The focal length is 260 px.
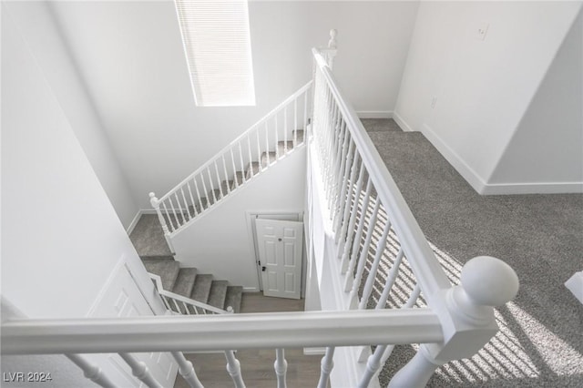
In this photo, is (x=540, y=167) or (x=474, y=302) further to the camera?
(x=540, y=167)

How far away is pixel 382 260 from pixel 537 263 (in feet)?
3.05

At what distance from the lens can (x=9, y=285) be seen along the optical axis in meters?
1.24

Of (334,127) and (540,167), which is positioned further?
(540,167)

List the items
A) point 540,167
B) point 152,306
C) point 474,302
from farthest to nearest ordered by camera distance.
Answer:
1. point 152,306
2. point 540,167
3. point 474,302

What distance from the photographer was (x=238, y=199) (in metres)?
3.53

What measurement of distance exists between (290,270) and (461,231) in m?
2.95

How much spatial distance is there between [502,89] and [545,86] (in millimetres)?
273

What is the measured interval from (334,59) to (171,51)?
2.16 m

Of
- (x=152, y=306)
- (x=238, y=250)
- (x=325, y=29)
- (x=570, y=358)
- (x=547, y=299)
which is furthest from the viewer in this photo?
(x=238, y=250)

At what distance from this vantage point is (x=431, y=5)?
114 inches

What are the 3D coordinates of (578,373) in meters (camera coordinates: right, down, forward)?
(1.16, 0.73, 1.05)

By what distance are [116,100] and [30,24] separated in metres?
1.08

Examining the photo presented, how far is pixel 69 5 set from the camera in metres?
3.12

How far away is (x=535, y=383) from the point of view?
3.32 ft

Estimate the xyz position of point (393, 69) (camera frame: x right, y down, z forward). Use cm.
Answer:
(140, -171, 355)

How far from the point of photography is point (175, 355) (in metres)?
0.59

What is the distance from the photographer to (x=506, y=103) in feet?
6.03

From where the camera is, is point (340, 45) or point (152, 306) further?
point (340, 45)

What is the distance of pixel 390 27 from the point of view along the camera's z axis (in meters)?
3.27

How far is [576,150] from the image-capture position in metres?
1.85

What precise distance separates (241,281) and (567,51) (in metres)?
4.51

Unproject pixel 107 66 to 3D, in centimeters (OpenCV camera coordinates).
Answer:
(-247, -171, 346)
